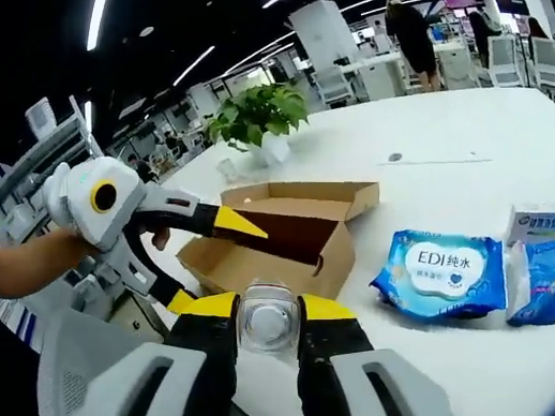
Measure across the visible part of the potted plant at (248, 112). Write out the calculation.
Actual size ≈ 23.3 cm
Endpoints: (227, 100), (287, 133)
Size in pixels = sqrt((287 - 227)^2 + (133 - 100)^2) = 68 px
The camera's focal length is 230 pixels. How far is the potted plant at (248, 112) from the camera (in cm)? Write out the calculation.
Distance from the camera = focal length * actual size / size in pixels = 230 * 23.3 / 68 = 78.8 cm
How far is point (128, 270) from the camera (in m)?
0.17
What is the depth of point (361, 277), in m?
0.30
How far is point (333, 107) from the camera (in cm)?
330.3
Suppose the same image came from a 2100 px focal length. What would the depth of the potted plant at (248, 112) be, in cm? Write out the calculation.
Distance from the camera = focal length * actual size / size in pixels = 2100 * 23.3 / 68 = 719.6 cm
